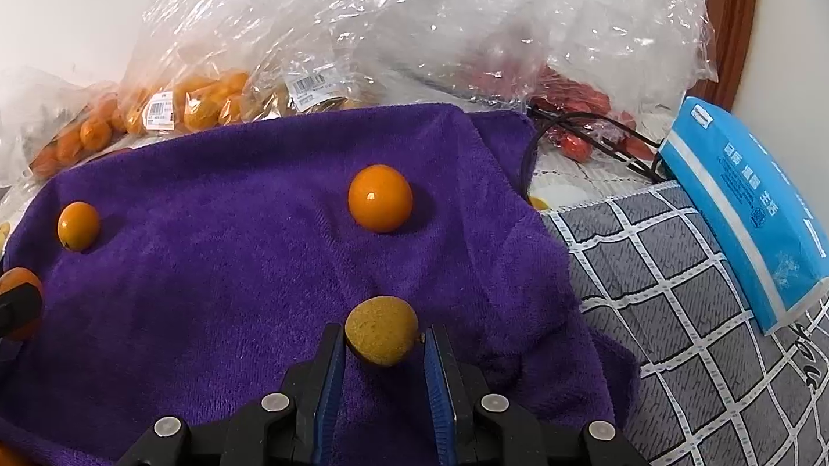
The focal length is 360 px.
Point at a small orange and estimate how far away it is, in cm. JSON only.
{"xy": [379, 193], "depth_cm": 16.8}
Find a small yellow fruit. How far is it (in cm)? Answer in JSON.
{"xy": [383, 324], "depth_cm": 11.4}
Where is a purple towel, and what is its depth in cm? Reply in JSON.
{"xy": [231, 248], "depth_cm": 18.0}
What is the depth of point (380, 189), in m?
0.168
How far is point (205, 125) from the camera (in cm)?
27.1
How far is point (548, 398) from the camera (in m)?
0.098
